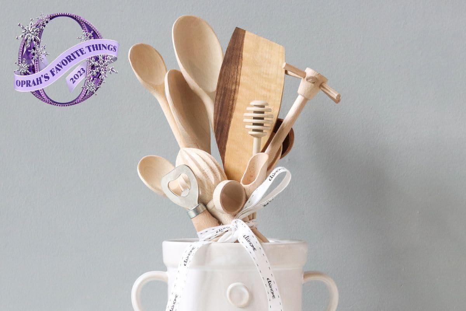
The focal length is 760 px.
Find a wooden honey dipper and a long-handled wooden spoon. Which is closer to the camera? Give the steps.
Wooden honey dipper: at (258, 122), depth ≈ 88.2 cm
Long-handled wooden spoon: at (198, 57), depth ≈ 97.0 cm
Depths: 88.2 < 97.0
Answer: wooden honey dipper
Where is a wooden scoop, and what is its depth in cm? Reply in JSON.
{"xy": [228, 198], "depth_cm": 85.9}
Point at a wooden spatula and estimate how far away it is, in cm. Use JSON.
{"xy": [240, 90], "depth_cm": 93.9}
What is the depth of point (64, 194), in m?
1.056
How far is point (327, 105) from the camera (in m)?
1.047
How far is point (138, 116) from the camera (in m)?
1.064
